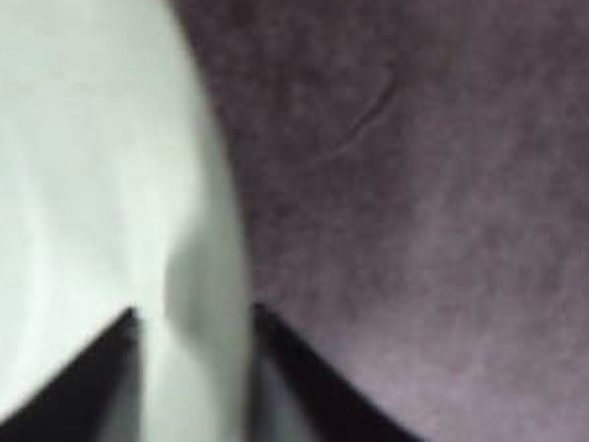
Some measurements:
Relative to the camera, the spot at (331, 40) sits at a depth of 13.1 cm.
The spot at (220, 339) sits 14.3 cm from the camera.
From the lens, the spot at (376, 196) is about 13.8 cm away.
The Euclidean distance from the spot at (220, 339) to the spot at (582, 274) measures 5.6 cm.
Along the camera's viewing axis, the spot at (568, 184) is 13.1 cm out.
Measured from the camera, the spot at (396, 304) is 14.4 cm away.
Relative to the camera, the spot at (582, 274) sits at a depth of 13.6 cm.
